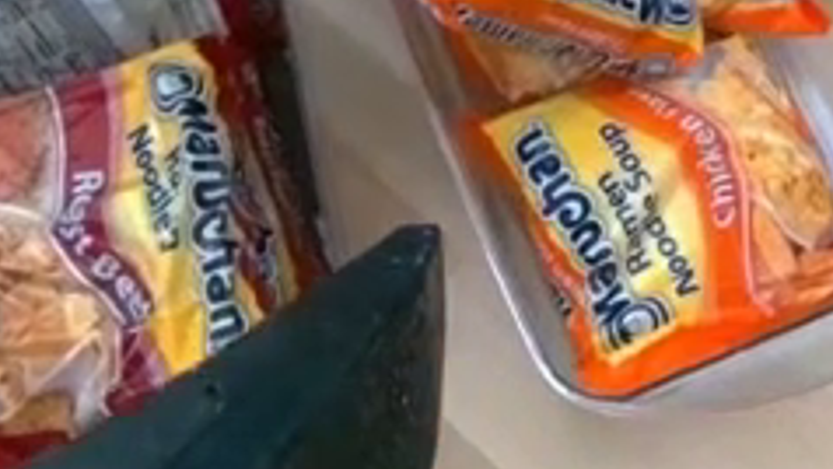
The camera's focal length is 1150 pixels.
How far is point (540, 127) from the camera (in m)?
0.38
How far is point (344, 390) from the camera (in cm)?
7.4
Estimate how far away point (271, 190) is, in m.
0.37
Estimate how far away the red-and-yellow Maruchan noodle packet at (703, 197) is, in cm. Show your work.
True size: about 8.9 cm
Endpoints: (656, 86), (762, 333)
Size in the image = sqrt((762 - 656)^2 + (333 - 86)^2) = 269 px
Distance from the camera = focal length * true size / size in the image = 1150 * 8.9 / 269 = 38.0 cm
